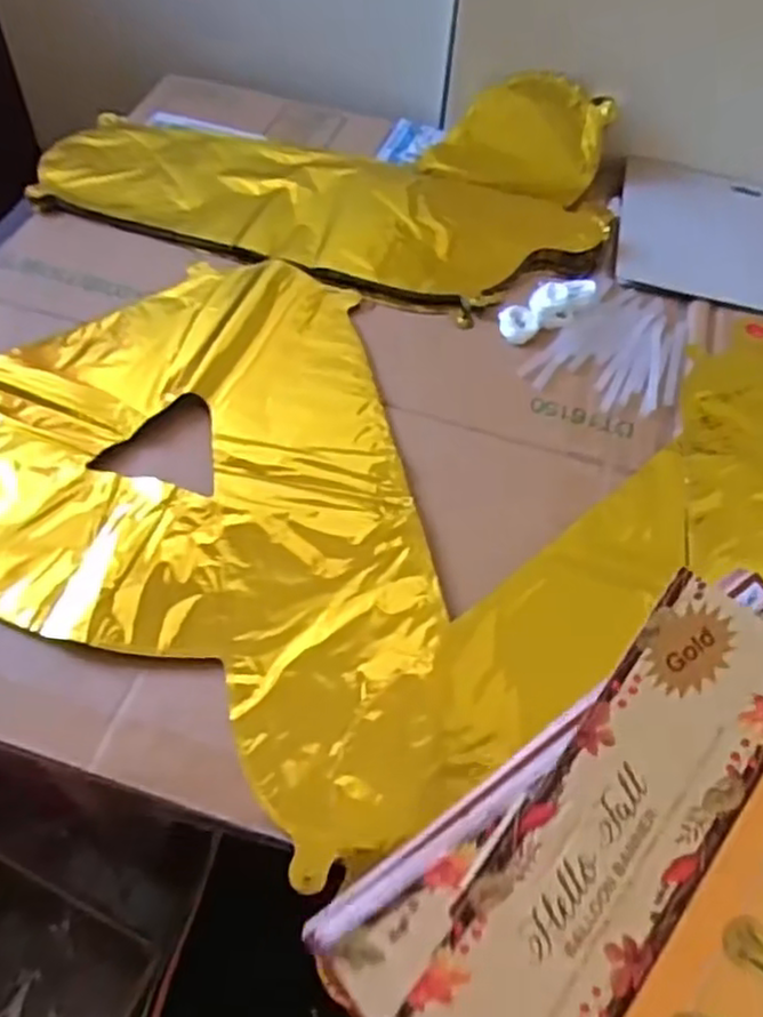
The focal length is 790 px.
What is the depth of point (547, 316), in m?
0.521
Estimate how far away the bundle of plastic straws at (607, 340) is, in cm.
52.5
